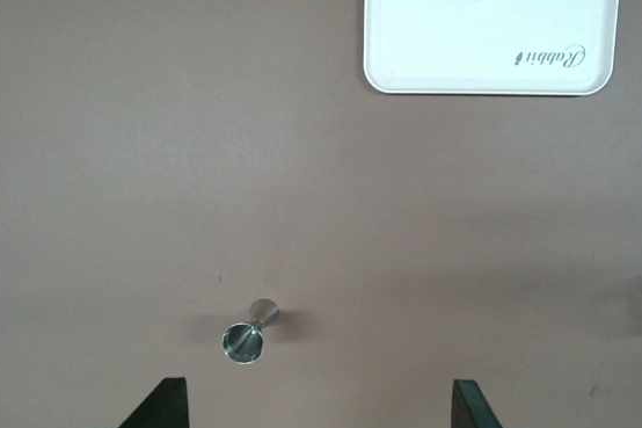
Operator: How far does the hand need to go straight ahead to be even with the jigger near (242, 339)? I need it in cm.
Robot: It's 34.4cm.
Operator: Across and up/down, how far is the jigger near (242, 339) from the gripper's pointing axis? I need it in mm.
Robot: Move the gripper 111mm to the left and 85mm down.
